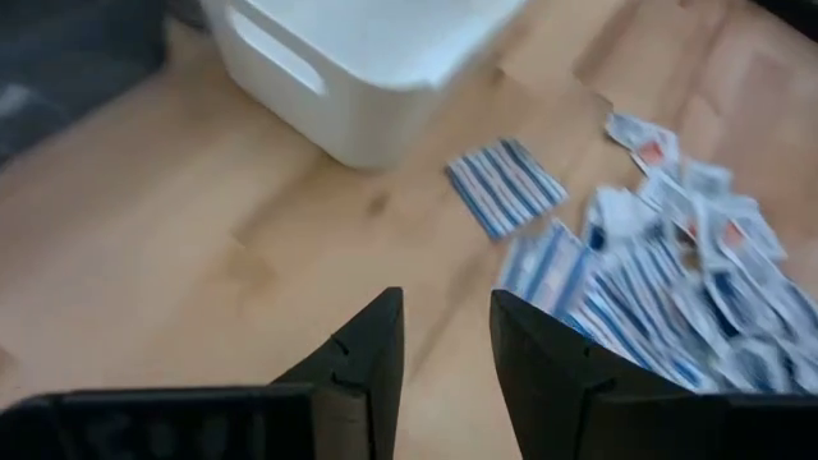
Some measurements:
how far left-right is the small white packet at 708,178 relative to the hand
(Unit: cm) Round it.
Probably 21 centimetres to the right.
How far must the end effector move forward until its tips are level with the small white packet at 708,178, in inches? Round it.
That'd be 8 inches.
